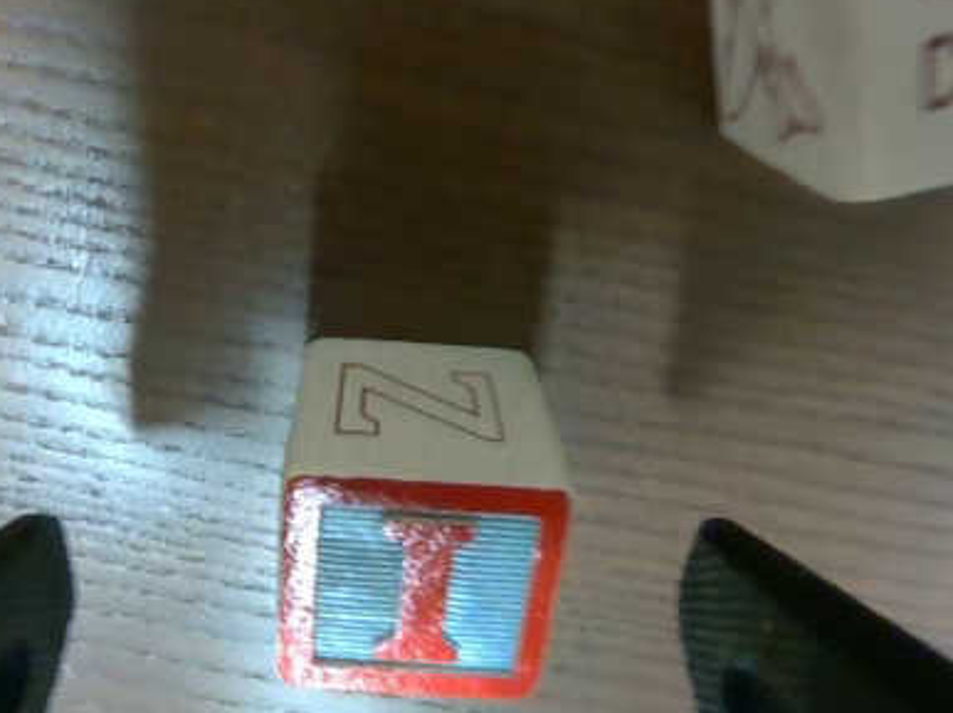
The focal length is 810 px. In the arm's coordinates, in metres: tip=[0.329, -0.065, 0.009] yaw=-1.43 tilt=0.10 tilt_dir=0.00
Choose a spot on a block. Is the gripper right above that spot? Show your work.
Block: at (425, 494)
Spot straight below the gripper: (360, 558)
Offset right in the picture ≈ 0.006 m
Offset up in the picture ≈ 0.016 m
Picture right, in the arm's axes = (cos(yaw), sin(yaw)) = (cos(-1.43), sin(-1.43)) = (0.140, -0.990)
Picture up, in the arm's axes = (-sin(yaw), cos(yaw)) = (0.990, 0.140)
Move = offset right × picture right + offset up × picture up = 0.006 × (0.140, -0.990) + 0.016 × (0.990, 0.140) = (0.017, -0.004) m
Target = tip + move = (0.329, -0.065) + (0.017, -0.004) = (0.346, -0.069) m
Length of the move = √(0.017² + (-0.004)²) = 0.017 m
Lined up (within 0.02 m)? 0.017 < 0.02, so yes
